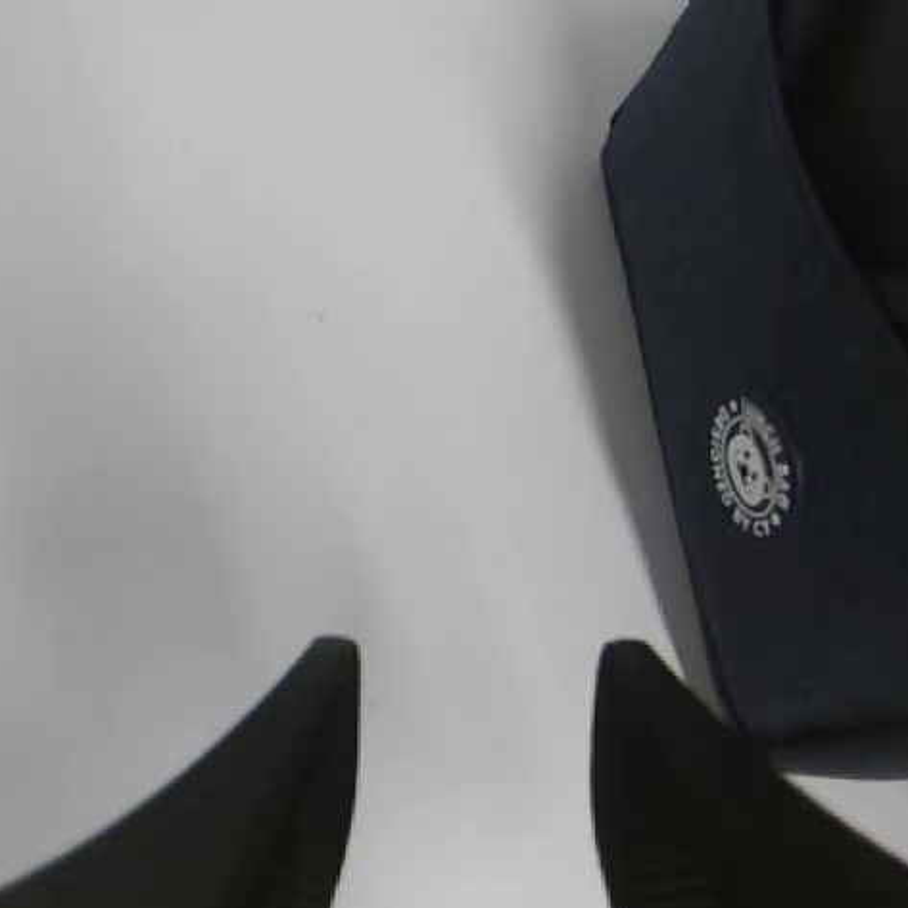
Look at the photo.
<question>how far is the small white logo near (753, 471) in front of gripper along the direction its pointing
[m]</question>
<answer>Looks like 0.119m.</answer>
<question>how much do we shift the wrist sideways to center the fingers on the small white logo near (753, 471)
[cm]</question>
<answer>I'd say 7.0cm to the right.</answer>
